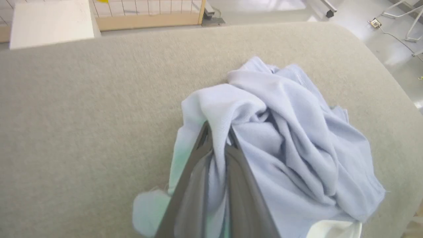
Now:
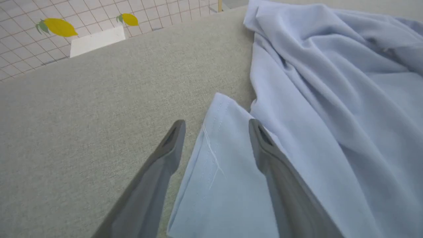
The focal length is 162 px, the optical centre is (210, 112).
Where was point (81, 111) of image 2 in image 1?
[58, 148]
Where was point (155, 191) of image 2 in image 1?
on the gripper
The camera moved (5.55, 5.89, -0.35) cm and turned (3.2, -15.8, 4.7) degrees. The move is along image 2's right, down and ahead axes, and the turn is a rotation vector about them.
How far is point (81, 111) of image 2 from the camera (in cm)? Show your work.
Same point in image 1: (58, 148)
Lens distortion: too large to triangulate
Depth by eye: about 19.3 cm
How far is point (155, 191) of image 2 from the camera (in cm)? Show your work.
Same point in image 1: it moves with the camera, so can't triangulate
Depth by eye: about 6.5 cm
